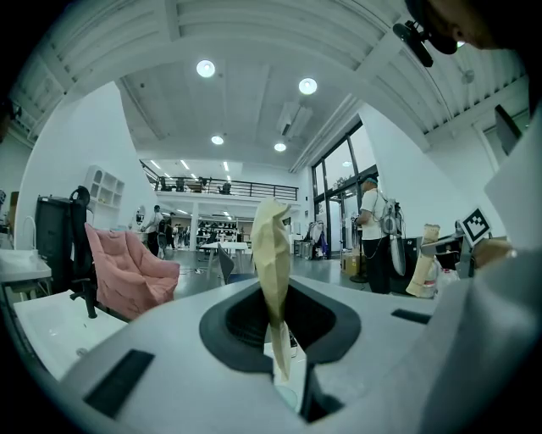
Query: For this image, determine the depth of the spot at pixel (235, 155).
Options: 6.23 meters | 3.31 meters
Result: 6.23 meters
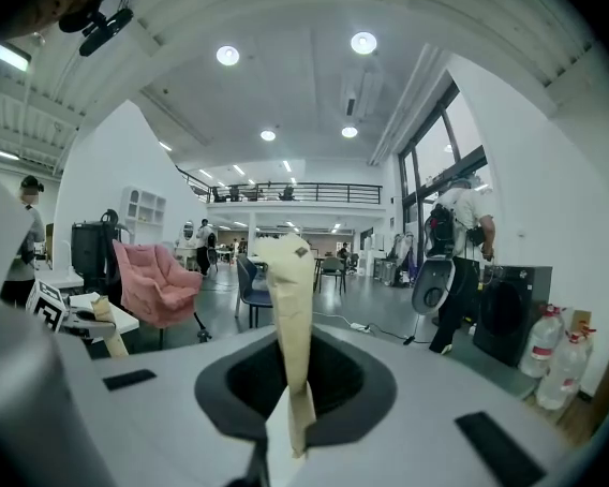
Query: For this image, determine the depth of the spot at pixel (157, 256).
Options: 0.89 meters | 1.30 meters
Result: 1.30 meters
